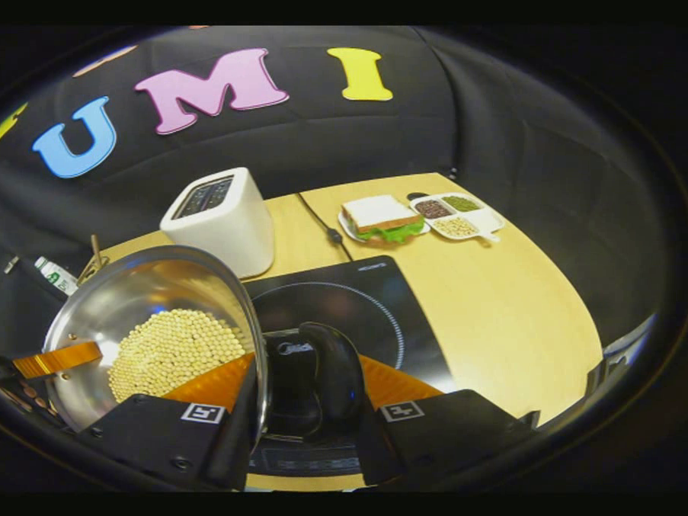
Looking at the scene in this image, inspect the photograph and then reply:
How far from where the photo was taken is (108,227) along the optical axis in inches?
18.35

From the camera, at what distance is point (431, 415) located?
5.7 centimetres

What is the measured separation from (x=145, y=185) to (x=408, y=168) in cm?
85.7

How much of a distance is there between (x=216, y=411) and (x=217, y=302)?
143mm

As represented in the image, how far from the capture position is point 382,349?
208 mm

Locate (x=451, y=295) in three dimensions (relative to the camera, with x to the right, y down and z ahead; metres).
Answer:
(0.152, 0.053, 0.289)

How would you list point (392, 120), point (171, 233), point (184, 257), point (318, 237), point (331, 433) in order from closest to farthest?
point (331, 433) → point (184, 257) → point (171, 233) → point (318, 237) → point (392, 120)

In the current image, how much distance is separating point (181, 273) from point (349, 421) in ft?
0.624

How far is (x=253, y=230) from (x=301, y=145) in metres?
0.418

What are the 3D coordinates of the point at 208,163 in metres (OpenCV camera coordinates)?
(-0.354, -0.313, 0.504)

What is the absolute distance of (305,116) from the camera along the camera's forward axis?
0.492 m

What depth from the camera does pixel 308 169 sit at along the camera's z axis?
0.633m

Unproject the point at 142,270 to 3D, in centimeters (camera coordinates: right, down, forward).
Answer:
(-19.6, 0.9, 16.2)

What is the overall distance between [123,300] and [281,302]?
0.192 meters

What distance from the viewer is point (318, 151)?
594 millimetres

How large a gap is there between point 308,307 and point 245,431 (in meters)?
0.193

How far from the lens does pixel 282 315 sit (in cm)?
24.1

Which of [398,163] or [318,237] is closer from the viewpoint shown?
[318,237]

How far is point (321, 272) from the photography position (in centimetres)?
28.7

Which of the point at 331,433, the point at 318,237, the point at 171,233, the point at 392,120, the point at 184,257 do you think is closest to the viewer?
the point at 331,433

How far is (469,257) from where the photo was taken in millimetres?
343

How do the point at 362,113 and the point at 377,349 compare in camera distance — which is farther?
the point at 362,113

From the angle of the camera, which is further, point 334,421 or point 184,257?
point 184,257
